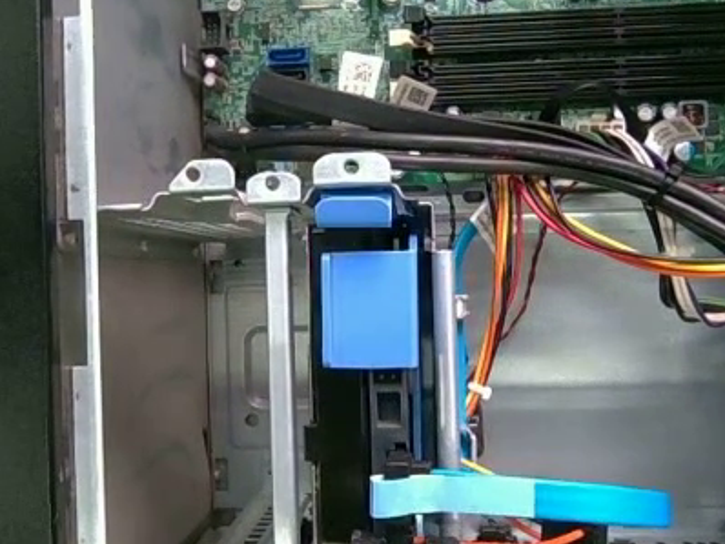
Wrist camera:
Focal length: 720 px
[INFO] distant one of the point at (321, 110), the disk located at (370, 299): The point at (321, 110).
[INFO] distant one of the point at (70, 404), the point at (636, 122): The point at (636, 122).
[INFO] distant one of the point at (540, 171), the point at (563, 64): The point at (563, 64).
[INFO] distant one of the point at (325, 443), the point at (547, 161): The point at (547, 161).
